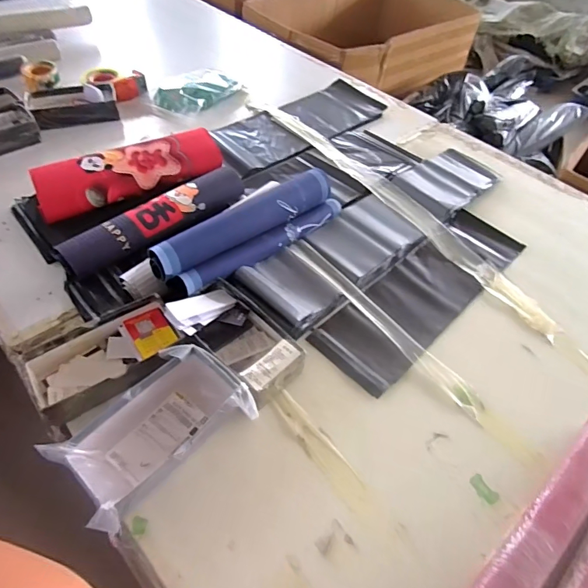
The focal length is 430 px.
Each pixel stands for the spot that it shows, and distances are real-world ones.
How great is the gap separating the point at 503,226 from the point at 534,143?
2.943 feet

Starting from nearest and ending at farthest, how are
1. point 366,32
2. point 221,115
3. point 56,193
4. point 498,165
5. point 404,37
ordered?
point 56,193 < point 498,165 < point 221,115 < point 404,37 < point 366,32

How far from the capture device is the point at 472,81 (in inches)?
71.90

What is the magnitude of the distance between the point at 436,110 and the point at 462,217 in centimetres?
107.9

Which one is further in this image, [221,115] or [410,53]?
[410,53]

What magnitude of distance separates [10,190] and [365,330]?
78.8 cm

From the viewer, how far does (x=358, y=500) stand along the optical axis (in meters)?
0.572

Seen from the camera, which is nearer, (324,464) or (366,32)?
(324,464)

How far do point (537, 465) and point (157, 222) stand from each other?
753 mm

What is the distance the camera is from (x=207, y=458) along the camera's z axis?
0.578 m

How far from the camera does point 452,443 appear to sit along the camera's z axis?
2.067 feet

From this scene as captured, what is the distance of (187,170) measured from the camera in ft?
3.071

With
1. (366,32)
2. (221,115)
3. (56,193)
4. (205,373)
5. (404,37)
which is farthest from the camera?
(366,32)

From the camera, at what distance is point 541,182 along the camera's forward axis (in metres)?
1.060

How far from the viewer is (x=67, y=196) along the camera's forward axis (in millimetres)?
838

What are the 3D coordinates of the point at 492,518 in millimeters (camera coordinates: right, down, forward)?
(267, 303, 575)

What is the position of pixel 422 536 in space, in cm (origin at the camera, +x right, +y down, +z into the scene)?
(16.6, 31.4, 55.2)

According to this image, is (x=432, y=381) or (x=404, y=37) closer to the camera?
(x=432, y=381)

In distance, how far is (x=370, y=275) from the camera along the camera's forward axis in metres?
0.821

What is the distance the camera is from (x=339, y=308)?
2.529ft

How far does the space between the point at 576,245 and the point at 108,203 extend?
1.052 m

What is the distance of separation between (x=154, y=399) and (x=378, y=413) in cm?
33.7

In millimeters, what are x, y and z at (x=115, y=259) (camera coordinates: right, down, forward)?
(-325, -62, 777)
